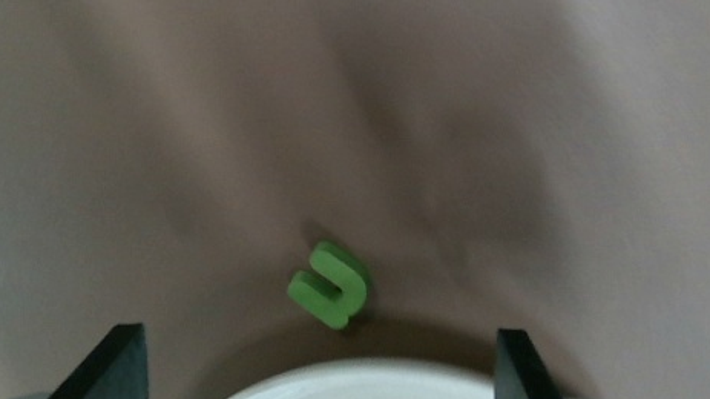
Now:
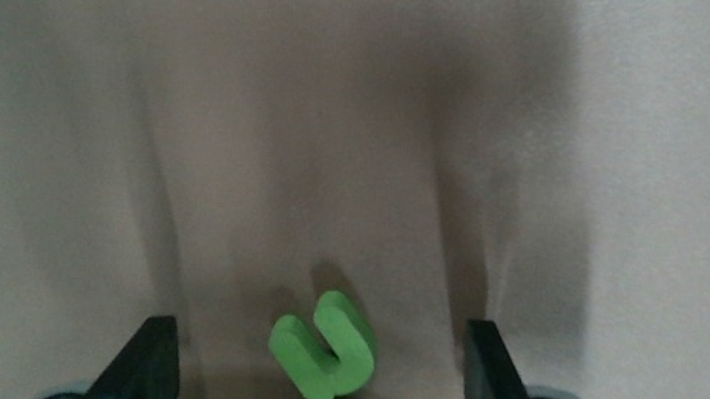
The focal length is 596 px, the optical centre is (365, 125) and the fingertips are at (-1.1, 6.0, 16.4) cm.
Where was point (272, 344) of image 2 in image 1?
[289, 292]
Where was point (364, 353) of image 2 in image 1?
[357, 280]
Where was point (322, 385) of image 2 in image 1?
[337, 313]
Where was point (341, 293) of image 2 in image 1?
[329, 242]
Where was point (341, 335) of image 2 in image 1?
[335, 271]
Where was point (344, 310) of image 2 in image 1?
[333, 253]
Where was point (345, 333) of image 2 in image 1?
[339, 269]
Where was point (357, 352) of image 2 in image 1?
[352, 280]
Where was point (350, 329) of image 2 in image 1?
[341, 265]
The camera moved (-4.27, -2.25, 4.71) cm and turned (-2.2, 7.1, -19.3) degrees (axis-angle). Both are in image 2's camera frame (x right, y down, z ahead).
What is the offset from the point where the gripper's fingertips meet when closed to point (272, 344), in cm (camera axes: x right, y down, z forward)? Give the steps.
In image 1: (289, 292)
Lens distortion: small
With the camera's turn undone = (289, 292) rotated by (2.2, -7.1, 19.3) degrees = (166, 225)
Disparity in y = 225 - 344 = -119 px
Pixels from centre = 225 - 125 = 100 px
Depth = (focal length * move down - pixels from centre * move ahead) / disparity = (596 * (-2.25) - 100 * 4.71) / (-119) = (-1341 - 471) / (-119) = -1812 / (-119) = 15.2 cm
Right of the camera = (x - centre x) * depth / focal length = (272 - 365) * 15.2 / 596 = -2.4 cm
Down from the camera = (y - centre y) * depth / focal length = (344 - 125) * 15.2 / 596 = 5.6 cm
From the fingertips = (right, down, depth) - fingertips = (-2.4, 5.6, 15.2) - (-1.1, 6.0, 16.4) = (-1.3, -0.4, -1.2) cm
Would closing now pinch that exact spot? yes
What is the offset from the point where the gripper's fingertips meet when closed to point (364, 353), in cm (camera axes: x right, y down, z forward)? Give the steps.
In image 1: (357, 280)
Lens distortion: small
With the camera's turn undone = (357, 280) rotated by (2.2, -7.1, 19.3) degrees = (237, 234)
Disparity in x = 237 - 364 = -127 px
Pixels from centre = 237 - 365 = -128 px
Depth = (focal length * move right - pixels from centre * move ahead) / disparity = (596 * (-4.27) - (-128) * 4.71) / (-127) = (-2544.92 - (-602.88)) / (-127) = -1942.04 / (-127) = 15.3 cm
Right of the camera = (x - centre x) * depth / focal length = (364 - 365) * 15.3 / 596 = 0.0 cm
Down from the camera = (y - centre y) * depth / focal length = (353 - 125) * 15.3 / 596 = 5.9 cm
From the fingertips = (right, down, depth) - fingertips = (0.0, 5.9, 15.3) - (-1.1, 6.0, 16.4) = (1.1, -0.1, -1.1) cm
Would closing now pinch that exact spot? yes
